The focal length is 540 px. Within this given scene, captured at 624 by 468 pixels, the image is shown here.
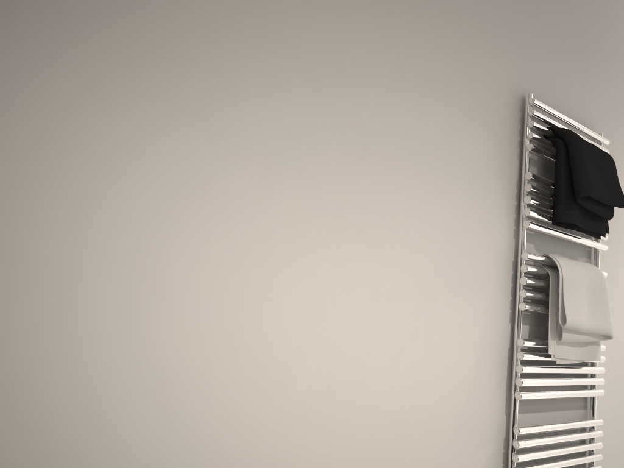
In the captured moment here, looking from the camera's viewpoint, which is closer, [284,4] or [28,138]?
[28,138]

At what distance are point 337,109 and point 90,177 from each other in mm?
535

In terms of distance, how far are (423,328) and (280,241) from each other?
0.46m

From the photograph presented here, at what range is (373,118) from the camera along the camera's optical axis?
3.98 ft

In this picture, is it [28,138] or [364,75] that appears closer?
[28,138]

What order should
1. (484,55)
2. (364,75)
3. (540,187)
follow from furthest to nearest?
1. (540,187)
2. (484,55)
3. (364,75)

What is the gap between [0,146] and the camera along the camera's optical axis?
76 centimetres

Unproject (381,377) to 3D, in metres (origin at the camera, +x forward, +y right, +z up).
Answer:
(1.18, 0.15, -0.35)

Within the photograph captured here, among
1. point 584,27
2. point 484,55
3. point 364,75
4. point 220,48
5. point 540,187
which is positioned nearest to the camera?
point 220,48

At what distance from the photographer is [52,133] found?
80 centimetres

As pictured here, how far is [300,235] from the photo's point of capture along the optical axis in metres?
1.07

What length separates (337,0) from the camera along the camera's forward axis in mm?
1168

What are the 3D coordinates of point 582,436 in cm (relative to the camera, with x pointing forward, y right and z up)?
(161, 80, -66)

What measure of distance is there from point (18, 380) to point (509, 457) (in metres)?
1.22

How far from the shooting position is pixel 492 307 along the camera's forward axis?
1446 millimetres

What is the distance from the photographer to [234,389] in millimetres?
963

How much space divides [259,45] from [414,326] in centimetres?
71

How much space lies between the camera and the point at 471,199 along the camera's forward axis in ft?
4.65

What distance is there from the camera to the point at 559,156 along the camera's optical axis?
1571 millimetres

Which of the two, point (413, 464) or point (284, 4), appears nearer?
point (284, 4)

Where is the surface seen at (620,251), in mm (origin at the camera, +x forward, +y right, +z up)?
(1930, 1101, -125)

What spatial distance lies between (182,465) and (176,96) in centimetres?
62

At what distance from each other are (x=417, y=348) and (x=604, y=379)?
85 centimetres
